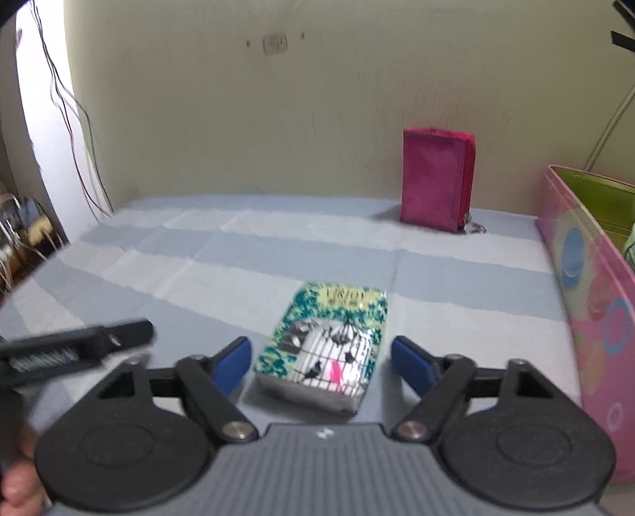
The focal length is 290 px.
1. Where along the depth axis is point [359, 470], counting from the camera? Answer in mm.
It's roughly 46 mm from the lens.
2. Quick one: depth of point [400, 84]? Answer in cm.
About 26.5 cm from the camera.
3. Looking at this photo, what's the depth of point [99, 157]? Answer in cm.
Its depth is about 49.2 cm.
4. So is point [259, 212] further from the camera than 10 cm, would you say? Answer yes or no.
Yes
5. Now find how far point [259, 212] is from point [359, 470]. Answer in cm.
My estimate is 34.6 cm.
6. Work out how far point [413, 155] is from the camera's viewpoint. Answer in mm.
About 256 mm from the camera.
